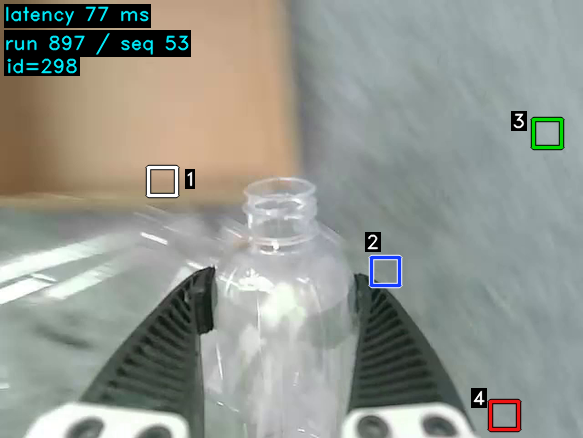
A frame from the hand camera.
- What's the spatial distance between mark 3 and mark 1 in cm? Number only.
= 26.6
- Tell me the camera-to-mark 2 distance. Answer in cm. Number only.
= 26.1
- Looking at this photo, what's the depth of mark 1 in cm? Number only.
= 26.3
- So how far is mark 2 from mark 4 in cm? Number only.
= 12.1
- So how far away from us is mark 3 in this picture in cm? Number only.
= 29.1
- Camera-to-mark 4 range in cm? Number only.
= 26.6
